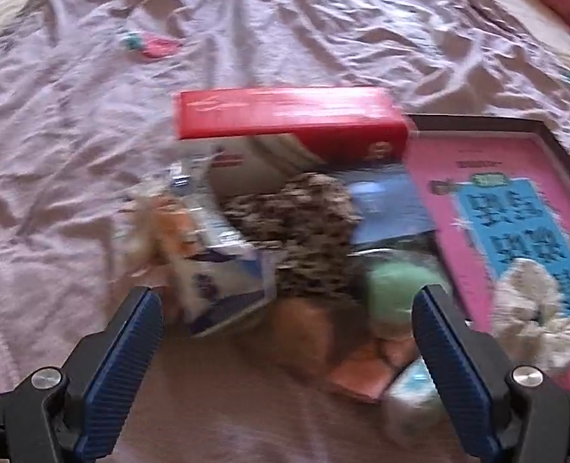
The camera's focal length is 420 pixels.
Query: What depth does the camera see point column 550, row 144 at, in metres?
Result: 0.416
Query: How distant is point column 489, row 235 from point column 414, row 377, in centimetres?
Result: 18.4
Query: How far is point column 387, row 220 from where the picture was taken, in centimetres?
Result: 27.5
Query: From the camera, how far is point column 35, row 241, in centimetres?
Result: 29.0
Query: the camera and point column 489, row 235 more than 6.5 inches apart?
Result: Yes
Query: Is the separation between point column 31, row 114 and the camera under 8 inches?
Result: No
